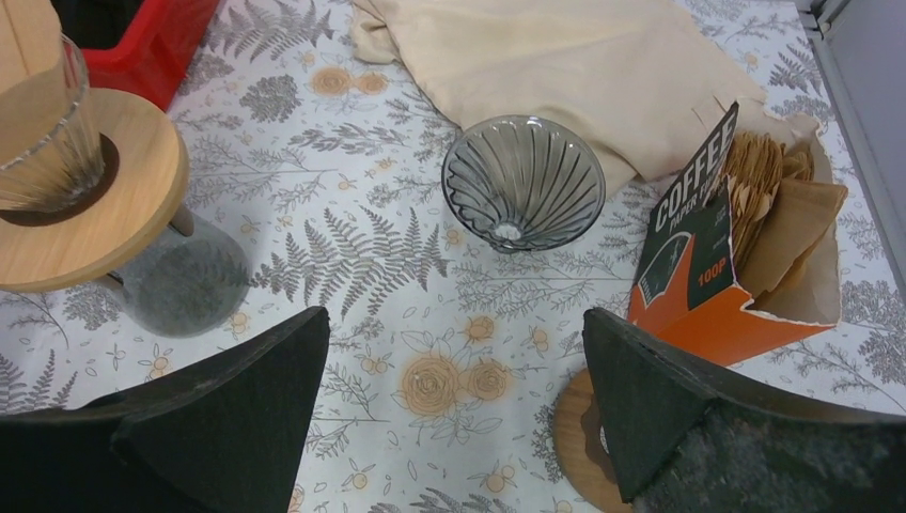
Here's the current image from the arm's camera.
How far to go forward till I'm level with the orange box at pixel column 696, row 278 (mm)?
For the fingertips to be even with the orange box at pixel column 696, row 278, the arm must advance 77 mm.

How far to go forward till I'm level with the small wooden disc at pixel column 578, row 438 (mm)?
For the fingertips to be even with the small wooden disc at pixel column 578, row 438, the arm must advance 20 mm.

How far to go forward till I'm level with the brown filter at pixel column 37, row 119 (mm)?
For the fingertips to be even with the brown filter at pixel column 37, row 119, the arm must advance 71 mm.

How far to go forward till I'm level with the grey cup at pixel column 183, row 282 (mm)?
For the fingertips to be even with the grey cup at pixel column 183, row 282, the arm must advance 106 mm.

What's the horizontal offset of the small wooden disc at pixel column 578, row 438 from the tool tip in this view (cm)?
Measured sideways from the fingers, the position of the small wooden disc at pixel column 578, row 438 is 7.8 cm right.

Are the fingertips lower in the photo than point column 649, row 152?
Yes.

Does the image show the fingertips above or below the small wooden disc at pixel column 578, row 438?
In the image, the fingertips are above the small wooden disc at pixel column 578, row 438.

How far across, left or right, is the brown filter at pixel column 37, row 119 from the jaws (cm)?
I need to move sideways to line up with the brown filter at pixel column 37, row 119, and the move is 15.8 cm left.

